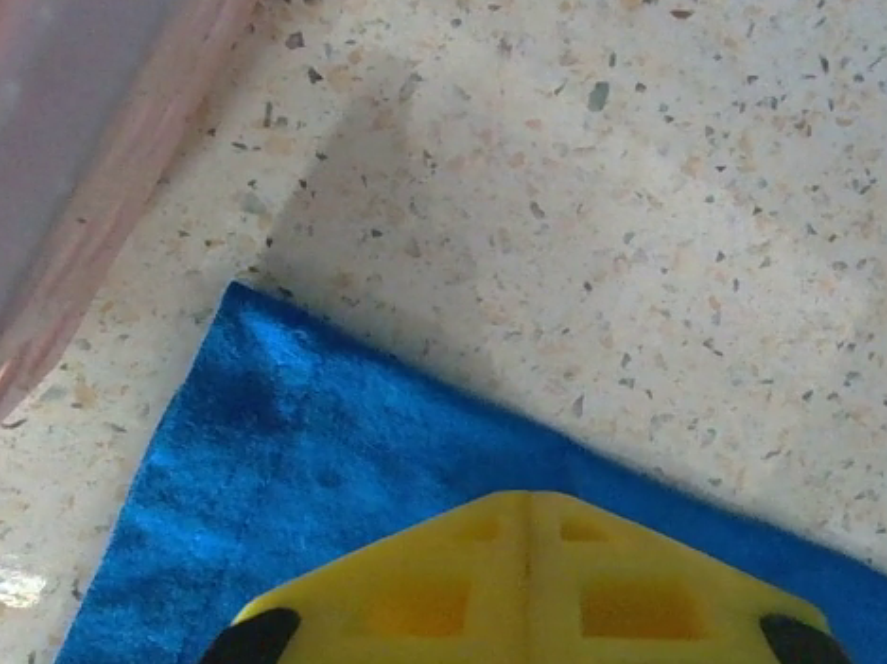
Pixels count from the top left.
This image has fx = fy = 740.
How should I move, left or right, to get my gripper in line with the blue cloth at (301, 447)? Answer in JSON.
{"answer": "left"}

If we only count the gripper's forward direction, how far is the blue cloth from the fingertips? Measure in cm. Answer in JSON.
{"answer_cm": 2.8}

